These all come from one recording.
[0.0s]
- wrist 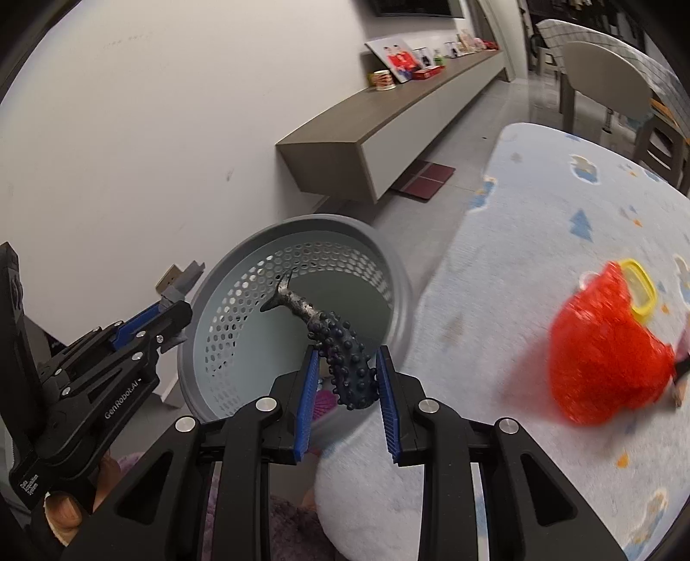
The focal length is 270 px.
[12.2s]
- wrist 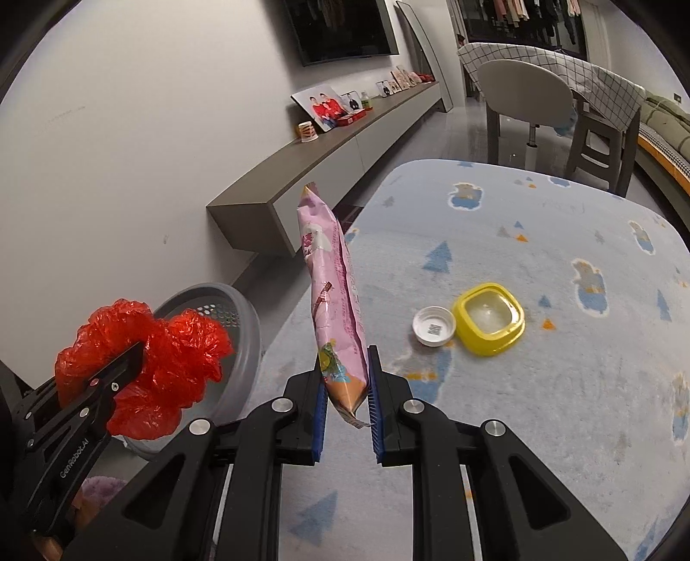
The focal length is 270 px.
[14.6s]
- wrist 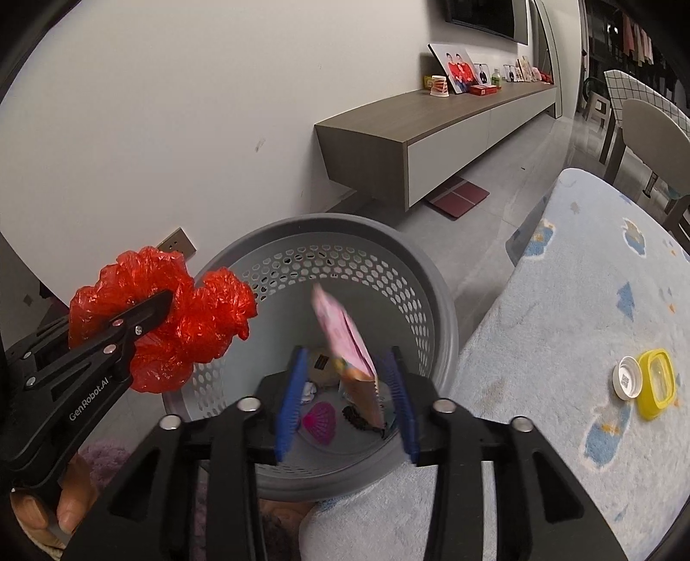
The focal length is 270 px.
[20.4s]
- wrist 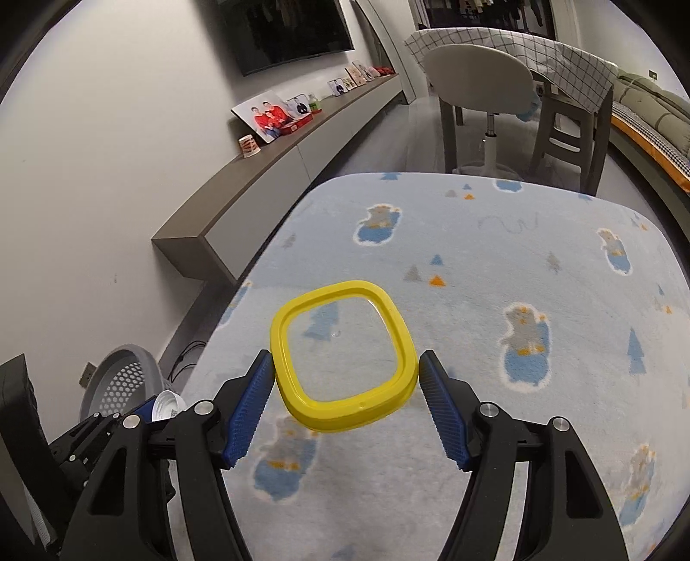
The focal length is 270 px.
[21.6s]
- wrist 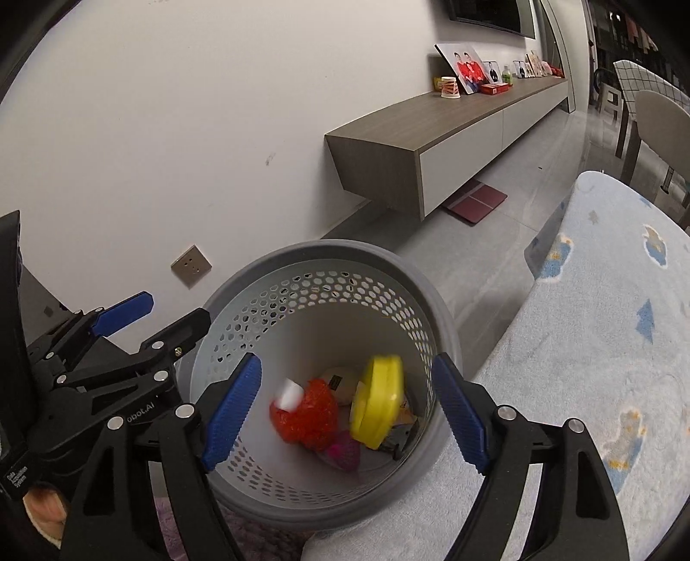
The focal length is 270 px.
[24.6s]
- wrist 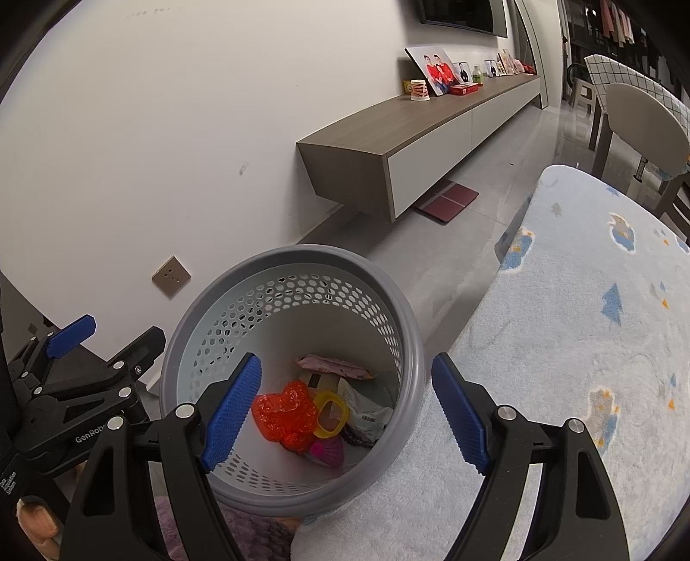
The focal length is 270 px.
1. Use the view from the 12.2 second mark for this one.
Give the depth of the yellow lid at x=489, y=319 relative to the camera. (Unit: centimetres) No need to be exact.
23 cm
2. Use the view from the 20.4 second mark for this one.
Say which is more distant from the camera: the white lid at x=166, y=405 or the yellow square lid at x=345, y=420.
the white lid
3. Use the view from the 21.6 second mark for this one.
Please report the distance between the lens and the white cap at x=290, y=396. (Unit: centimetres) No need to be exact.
35 cm
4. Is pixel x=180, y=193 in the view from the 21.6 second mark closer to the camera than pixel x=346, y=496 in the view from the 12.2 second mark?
no
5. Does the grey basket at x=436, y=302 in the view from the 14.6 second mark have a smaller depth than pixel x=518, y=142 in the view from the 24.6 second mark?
yes
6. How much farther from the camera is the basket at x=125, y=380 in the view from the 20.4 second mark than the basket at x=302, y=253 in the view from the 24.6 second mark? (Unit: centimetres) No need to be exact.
6 cm
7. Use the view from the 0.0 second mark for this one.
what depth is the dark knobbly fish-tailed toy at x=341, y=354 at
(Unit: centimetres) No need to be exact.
11 cm
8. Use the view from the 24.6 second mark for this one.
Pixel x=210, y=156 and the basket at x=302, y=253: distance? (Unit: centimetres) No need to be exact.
49 cm
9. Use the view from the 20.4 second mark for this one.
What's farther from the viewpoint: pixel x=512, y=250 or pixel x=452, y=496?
pixel x=512, y=250
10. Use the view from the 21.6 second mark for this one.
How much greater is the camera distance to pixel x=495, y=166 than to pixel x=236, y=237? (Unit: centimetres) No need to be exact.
35 cm
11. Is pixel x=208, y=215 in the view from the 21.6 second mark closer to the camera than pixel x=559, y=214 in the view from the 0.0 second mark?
no
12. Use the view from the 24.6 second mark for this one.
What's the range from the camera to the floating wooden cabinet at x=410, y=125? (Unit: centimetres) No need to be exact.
61 cm
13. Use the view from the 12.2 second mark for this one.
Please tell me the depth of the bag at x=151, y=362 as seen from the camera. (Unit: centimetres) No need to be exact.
12 cm
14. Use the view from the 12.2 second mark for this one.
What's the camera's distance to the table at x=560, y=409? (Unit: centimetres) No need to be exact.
16 cm
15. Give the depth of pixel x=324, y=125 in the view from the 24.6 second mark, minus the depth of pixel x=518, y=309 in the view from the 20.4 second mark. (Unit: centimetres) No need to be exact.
49 cm
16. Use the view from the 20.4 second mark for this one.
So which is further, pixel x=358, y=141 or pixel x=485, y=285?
pixel x=358, y=141
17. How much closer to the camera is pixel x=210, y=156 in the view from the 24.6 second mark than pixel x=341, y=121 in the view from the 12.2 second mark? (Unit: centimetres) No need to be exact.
49 cm
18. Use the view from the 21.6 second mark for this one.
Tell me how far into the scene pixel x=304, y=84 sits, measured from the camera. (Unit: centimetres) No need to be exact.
53 cm
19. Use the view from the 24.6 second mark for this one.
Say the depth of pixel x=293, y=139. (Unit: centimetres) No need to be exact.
67 cm
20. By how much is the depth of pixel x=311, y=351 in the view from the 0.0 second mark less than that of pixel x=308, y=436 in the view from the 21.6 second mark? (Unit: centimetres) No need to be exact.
23 cm
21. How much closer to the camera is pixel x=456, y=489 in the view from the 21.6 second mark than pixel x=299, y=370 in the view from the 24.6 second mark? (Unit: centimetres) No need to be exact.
31 cm
